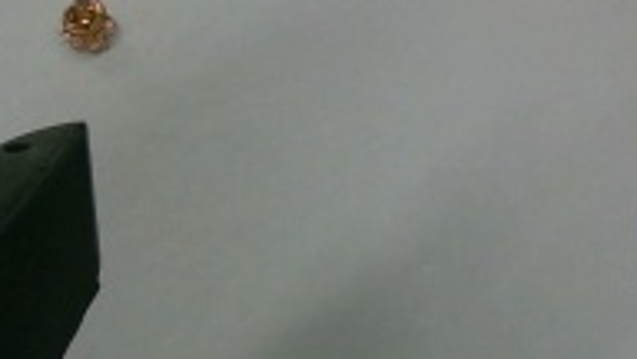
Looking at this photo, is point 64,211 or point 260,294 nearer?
point 64,211

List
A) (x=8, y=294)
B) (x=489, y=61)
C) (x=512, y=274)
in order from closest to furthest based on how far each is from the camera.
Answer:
(x=8, y=294) < (x=512, y=274) < (x=489, y=61)

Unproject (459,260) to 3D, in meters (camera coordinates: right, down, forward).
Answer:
(0.030, 0.017, 0.156)

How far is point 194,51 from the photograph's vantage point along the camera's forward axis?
0.184 metres

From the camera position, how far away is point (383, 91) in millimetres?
175

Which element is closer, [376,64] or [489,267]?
[489,267]

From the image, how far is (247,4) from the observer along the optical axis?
18.9cm

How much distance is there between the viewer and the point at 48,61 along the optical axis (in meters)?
0.186

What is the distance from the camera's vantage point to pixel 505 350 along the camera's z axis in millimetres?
148

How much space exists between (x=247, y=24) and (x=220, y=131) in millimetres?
32

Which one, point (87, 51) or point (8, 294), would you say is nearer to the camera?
point (8, 294)

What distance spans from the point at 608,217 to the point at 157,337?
0.100 m

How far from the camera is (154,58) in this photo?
0.603 feet

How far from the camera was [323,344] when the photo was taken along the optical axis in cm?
15.1

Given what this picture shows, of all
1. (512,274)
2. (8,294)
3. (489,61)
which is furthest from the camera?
(489,61)

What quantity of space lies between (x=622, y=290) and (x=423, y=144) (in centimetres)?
5.2

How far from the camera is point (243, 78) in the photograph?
179 mm

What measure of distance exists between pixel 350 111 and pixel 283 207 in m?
0.029

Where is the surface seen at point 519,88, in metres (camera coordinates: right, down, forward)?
(0.048, -0.022, 0.173)

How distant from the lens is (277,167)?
0.168 meters

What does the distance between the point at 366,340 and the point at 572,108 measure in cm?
7.3

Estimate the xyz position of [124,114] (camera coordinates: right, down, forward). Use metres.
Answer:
(-0.048, -0.016, 0.177)
